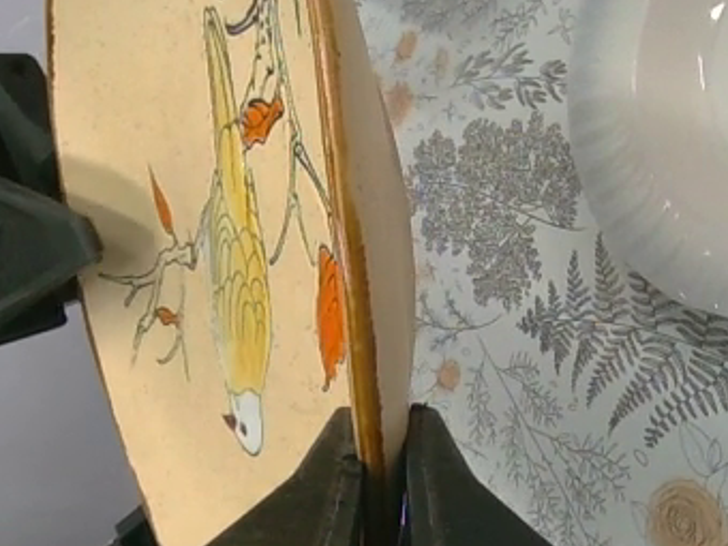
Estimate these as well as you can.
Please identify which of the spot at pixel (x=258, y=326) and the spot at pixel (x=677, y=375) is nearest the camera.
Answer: The spot at pixel (x=258, y=326).
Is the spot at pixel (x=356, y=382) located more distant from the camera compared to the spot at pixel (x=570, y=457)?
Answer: Nope.
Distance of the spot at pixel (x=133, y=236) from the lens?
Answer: 25.3 centimeters.
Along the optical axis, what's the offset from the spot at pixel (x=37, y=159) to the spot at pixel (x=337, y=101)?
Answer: -18.4 centimeters.
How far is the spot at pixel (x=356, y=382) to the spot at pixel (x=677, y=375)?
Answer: 27.8 centimeters.
